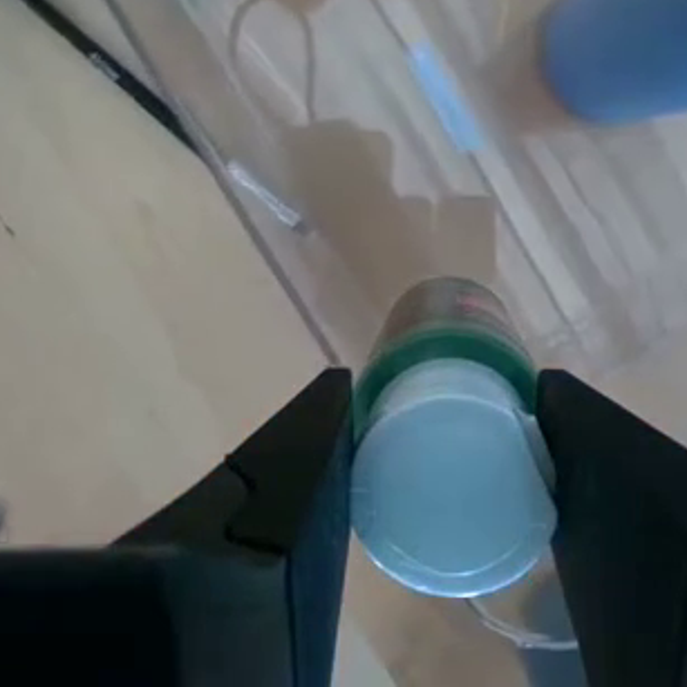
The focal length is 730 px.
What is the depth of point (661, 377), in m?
0.274
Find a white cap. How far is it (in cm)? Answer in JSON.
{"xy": [453, 473], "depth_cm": 8.8}
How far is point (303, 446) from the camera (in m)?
0.079
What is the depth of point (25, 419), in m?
0.263
